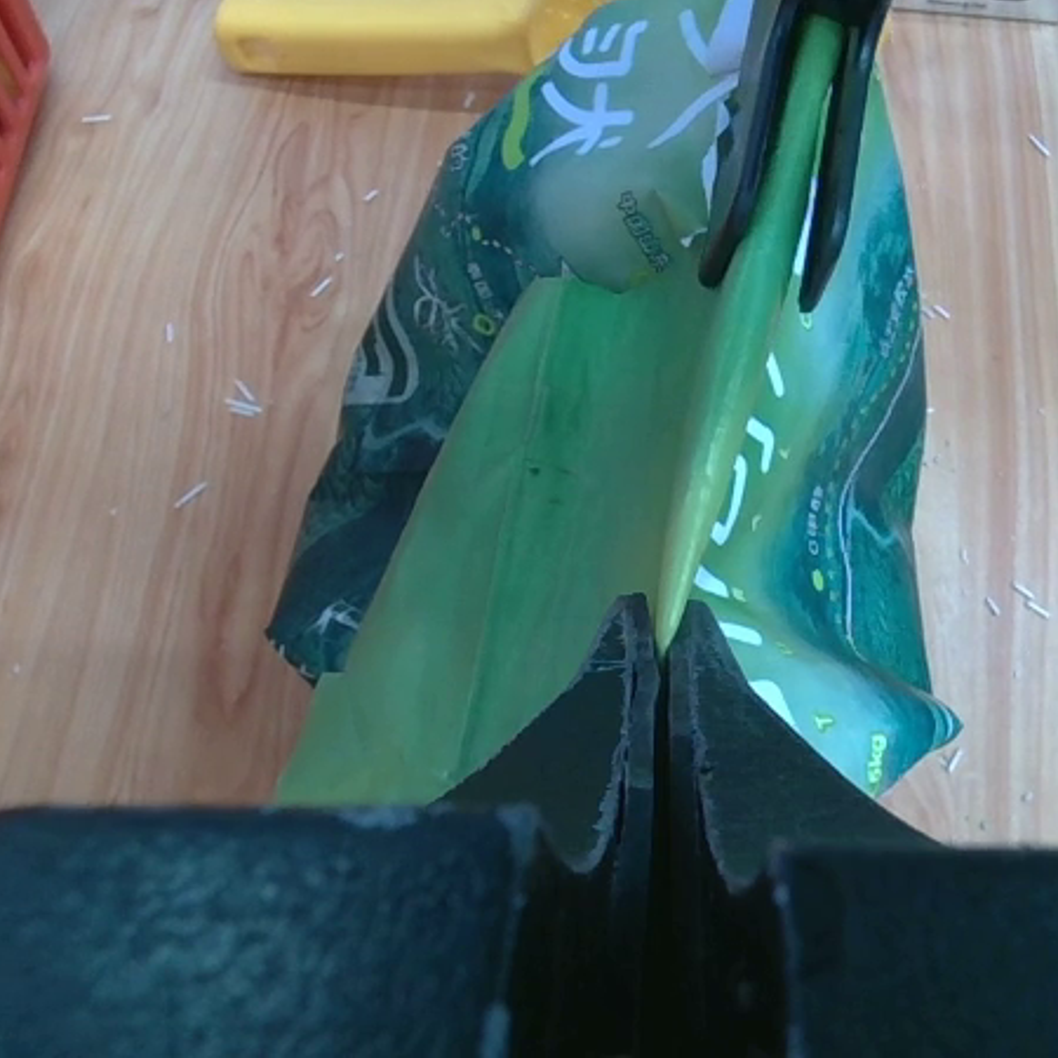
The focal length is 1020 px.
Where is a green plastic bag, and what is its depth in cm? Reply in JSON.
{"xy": [628, 433], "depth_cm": 16.7}
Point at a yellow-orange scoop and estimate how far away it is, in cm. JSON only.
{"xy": [450, 29], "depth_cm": 34.3}
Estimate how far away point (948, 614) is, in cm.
32.2
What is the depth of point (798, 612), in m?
0.191
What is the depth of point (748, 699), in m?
0.105
